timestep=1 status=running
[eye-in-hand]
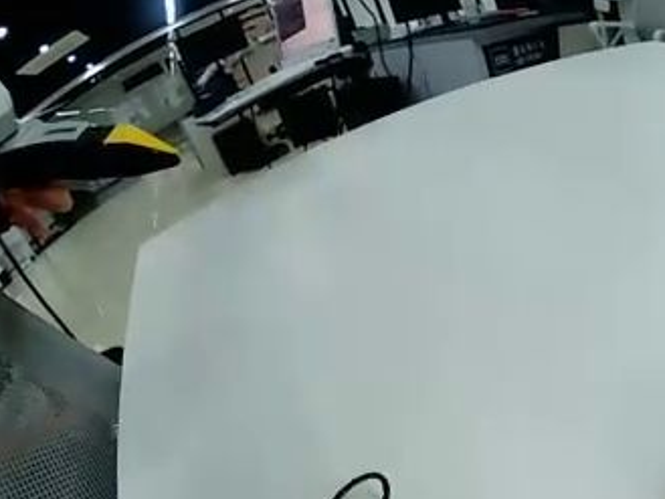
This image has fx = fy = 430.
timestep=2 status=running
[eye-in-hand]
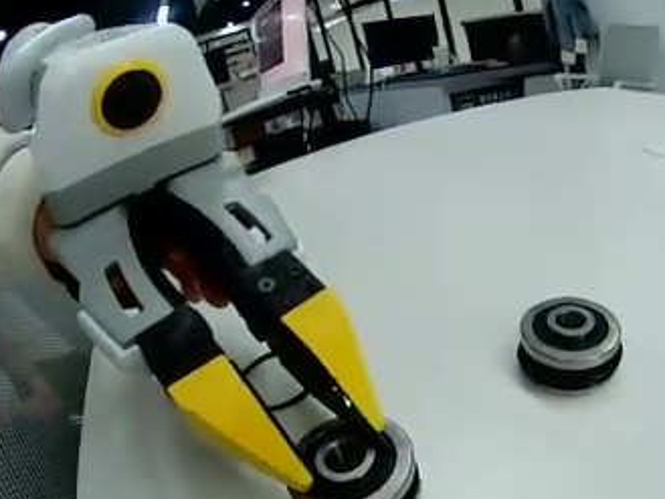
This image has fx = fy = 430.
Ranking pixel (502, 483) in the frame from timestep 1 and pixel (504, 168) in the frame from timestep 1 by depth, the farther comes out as pixel (504, 168) in the frame from timestep 1.
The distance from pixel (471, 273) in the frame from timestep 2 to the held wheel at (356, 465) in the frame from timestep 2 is 0.15m.
